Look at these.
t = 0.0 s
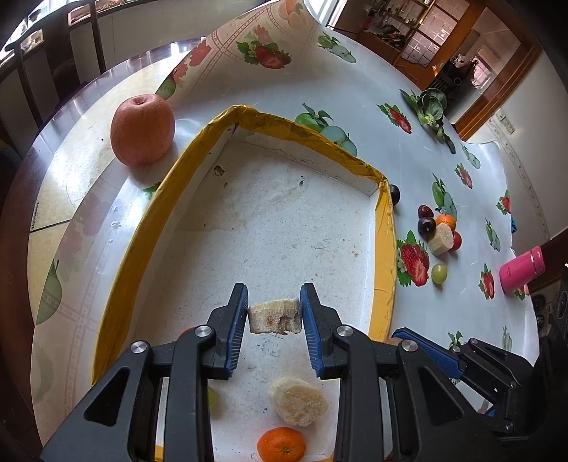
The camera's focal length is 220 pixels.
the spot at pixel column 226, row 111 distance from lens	17.8 cm
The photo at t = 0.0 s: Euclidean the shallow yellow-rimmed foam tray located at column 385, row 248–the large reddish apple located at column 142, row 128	24.5 cm
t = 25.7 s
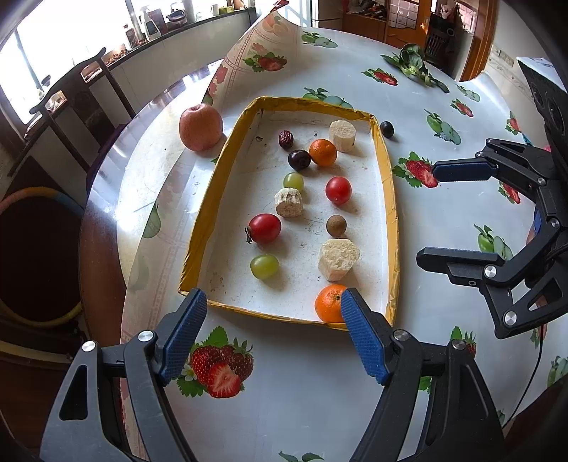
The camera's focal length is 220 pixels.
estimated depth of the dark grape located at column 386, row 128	28.9 cm
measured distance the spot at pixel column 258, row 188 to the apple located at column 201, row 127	12.5 cm
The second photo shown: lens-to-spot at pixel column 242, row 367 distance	18.0 cm
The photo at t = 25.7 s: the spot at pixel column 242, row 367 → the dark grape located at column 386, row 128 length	37.8 cm
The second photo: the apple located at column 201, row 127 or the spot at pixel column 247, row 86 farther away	the spot at pixel column 247, row 86
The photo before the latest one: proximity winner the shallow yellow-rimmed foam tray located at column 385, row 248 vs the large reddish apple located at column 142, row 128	the large reddish apple
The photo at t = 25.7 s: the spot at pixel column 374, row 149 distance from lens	28.0 cm
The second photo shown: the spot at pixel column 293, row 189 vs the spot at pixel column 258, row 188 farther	the spot at pixel column 258, row 188
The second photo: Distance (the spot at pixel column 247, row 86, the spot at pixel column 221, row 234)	30.6 cm
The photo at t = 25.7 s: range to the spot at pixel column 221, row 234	23.6 cm
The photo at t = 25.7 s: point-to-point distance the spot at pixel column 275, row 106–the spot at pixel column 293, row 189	16.3 cm
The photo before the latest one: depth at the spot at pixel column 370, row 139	27.7 cm
